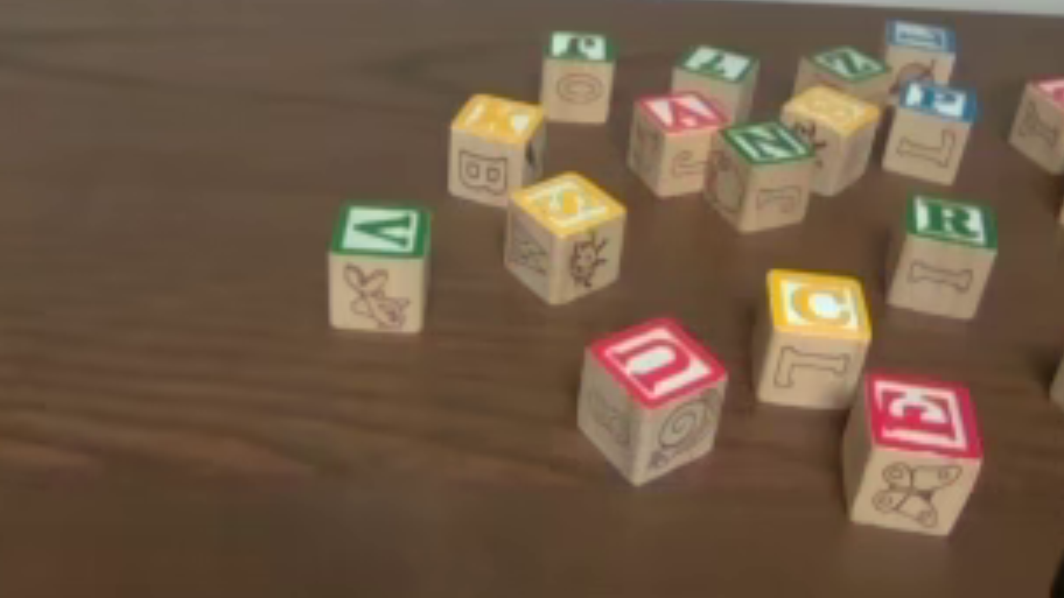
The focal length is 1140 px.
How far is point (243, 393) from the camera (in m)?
0.346
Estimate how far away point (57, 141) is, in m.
0.463
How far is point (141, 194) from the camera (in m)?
0.434
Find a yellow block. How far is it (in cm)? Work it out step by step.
Position in the image: (817, 305)
Endpoints: (768, 297), (865, 311)
Span in the image = sqrt((865 - 768)**2 + (311 - 297)**2) = 98 px
True span ~ 2.9 cm
Depth = focal length * true span / span in the image = 1140 * 2.9 / 98 = 33.7 cm
